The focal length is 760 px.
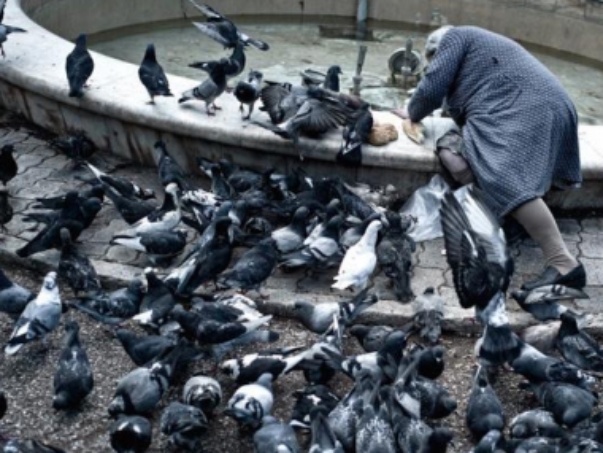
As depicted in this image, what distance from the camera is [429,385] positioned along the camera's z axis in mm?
3642

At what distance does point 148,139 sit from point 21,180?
938 mm

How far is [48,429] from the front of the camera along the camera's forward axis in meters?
3.58

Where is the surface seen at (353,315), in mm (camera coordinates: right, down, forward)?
(293, 503, 4257)

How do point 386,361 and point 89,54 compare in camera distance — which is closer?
point 386,361

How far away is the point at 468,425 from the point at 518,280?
1.52 metres

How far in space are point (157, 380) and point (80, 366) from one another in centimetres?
37

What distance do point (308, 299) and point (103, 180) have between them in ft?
5.70

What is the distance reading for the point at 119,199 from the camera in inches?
201

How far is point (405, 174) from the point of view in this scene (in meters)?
5.36

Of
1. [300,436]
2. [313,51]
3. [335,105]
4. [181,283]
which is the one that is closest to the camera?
[300,436]

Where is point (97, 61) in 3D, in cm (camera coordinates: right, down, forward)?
(-167, -136, 671)

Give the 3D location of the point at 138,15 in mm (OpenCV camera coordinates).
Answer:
(-2198, -2886, 11065)

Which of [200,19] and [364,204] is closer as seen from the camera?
[364,204]

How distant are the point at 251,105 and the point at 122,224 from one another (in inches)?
49.7

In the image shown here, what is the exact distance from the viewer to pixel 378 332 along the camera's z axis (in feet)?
13.4

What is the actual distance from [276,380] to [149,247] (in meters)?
1.27

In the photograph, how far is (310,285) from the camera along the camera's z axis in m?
4.77

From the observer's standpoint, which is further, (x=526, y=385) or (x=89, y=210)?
(x=89, y=210)

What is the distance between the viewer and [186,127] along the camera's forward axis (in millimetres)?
5591

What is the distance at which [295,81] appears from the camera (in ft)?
29.2

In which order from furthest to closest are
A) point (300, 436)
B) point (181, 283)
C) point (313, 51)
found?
point (313, 51) > point (181, 283) > point (300, 436)

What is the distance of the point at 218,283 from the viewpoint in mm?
4507
